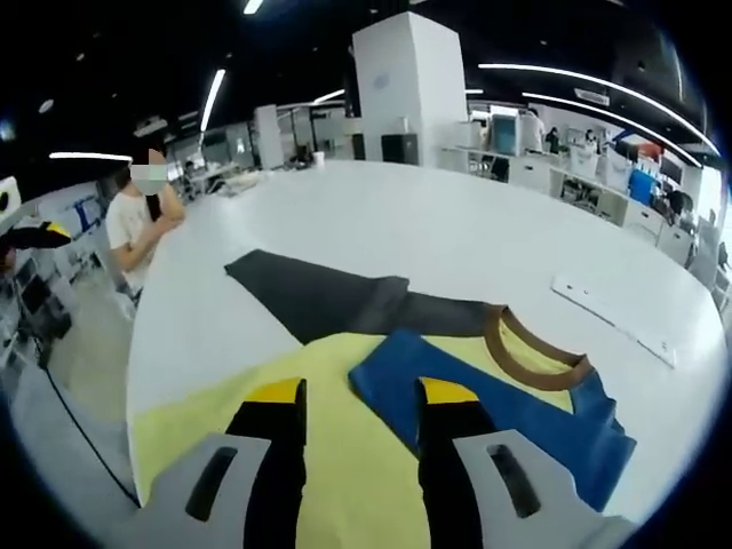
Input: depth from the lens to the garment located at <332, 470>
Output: Looks like 5.5 inches.
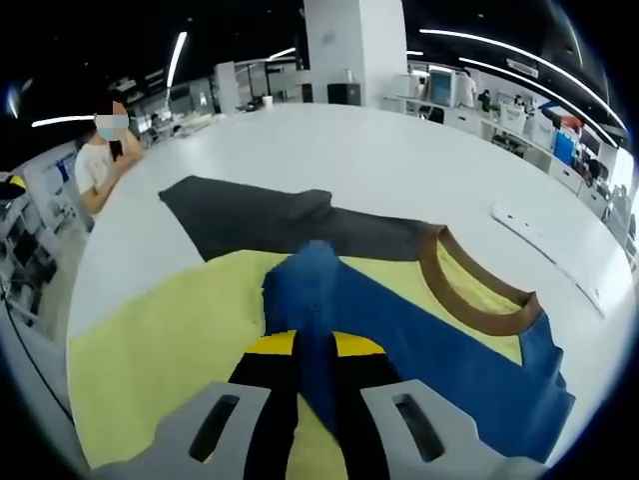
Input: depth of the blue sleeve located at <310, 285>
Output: Looks like 5.9 inches.
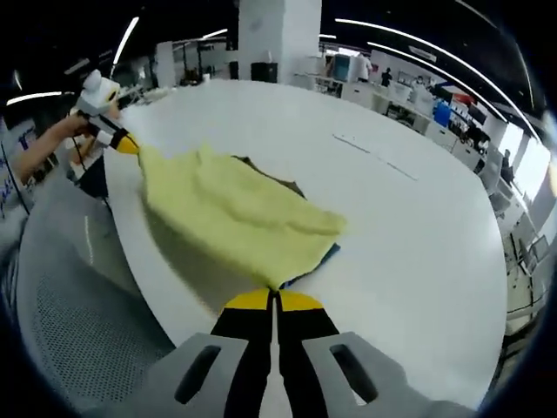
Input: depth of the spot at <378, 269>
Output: Looks like 8.6 inches.
